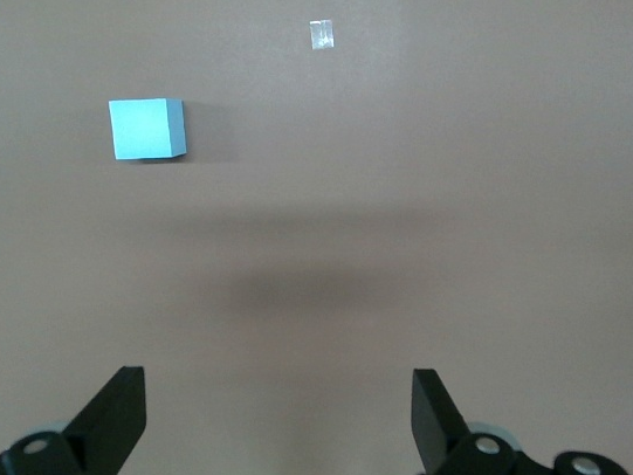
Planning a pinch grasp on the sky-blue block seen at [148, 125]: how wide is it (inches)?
Approx. 2.9 in.
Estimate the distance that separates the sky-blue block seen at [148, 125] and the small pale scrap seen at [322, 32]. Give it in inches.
Approx. 8.4 in.
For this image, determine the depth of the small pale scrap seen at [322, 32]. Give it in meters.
Approx. 0.497 m.
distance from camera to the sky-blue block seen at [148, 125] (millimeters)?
Approx. 473 mm.
